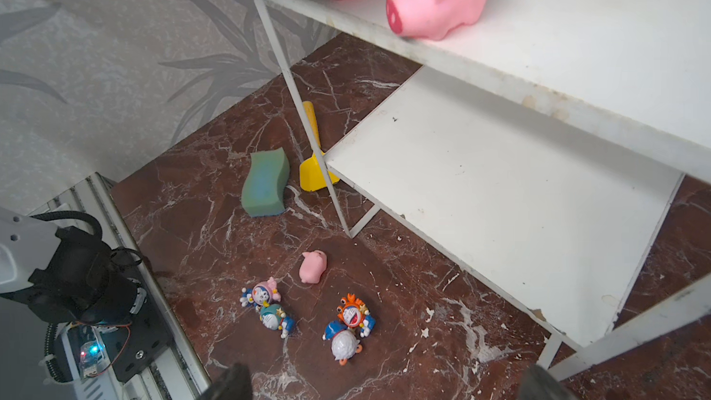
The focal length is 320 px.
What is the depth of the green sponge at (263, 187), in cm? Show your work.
Real span ≈ 11.3 cm
Edge pixels: (261, 216), (268, 150)
Span in the image = √((268 - 261)² + (216 - 150)²) = 66 px
Depth = focal length × real span / span in the image = 320 × 11.3 / 66 = 54.8 cm
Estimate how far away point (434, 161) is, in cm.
33.3
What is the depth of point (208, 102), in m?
0.731
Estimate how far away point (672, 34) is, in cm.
13.0
